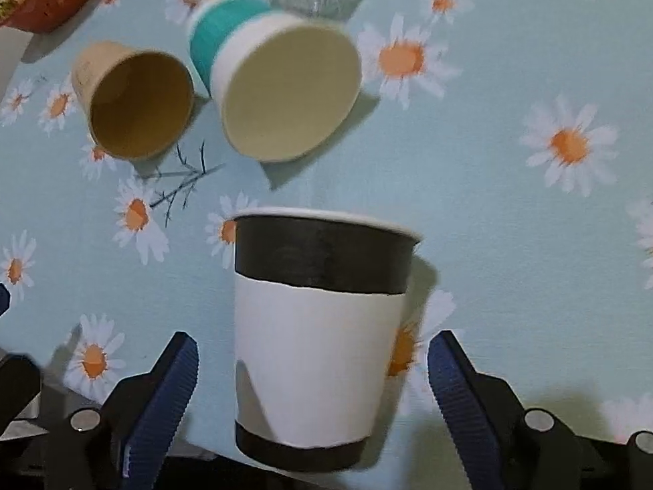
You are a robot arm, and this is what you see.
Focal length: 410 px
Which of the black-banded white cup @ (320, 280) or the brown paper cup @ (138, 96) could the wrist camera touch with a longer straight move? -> the brown paper cup
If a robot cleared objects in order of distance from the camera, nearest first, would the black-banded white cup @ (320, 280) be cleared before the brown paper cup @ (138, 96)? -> yes
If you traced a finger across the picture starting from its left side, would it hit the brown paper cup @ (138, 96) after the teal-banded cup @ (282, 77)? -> no
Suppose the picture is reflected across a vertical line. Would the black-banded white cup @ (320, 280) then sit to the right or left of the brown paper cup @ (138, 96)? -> left
